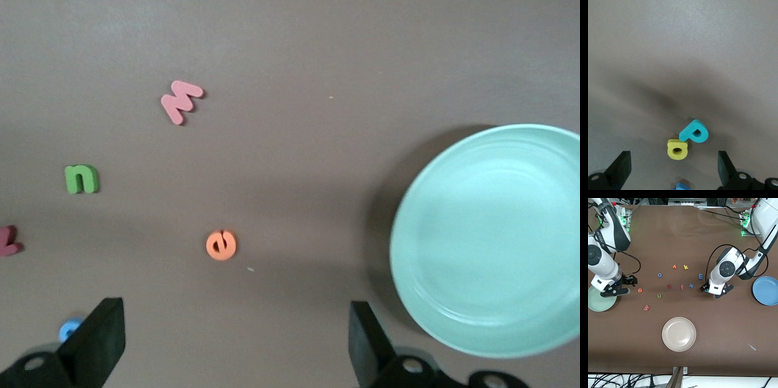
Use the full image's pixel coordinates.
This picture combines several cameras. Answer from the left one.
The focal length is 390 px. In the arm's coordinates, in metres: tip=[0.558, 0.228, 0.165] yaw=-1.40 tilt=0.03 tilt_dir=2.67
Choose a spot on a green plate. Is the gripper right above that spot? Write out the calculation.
Green plate: at (500, 238)
Going straight down, the gripper lands at: (253, 211)
Gap right in the picture ≈ 0.213 m
Gap up in the picture ≈ -0.026 m
Picture right, in the arm's axes = (cos(yaw), sin(yaw)) = (cos(-1.40), sin(-1.40)) = (0.170, -0.985)
Picture up, in the arm's axes = (-sin(yaw), cos(yaw)) = (0.985, 0.170)
Move = gap right * picture right + gap up * picture up = 0.213 * (0.170, -0.985) + (-0.026) * (0.985, 0.170) = (0.011, -0.214) m
Goal = tip + move = (0.558, 0.228) + (0.011, -0.214) = (0.569, 0.014) m
Length of the move = sqrt(0.011^2 + (-0.214)^2) = 0.214 m
Lined up (within 0.02 m)? 0.214 >= 0.02, so no
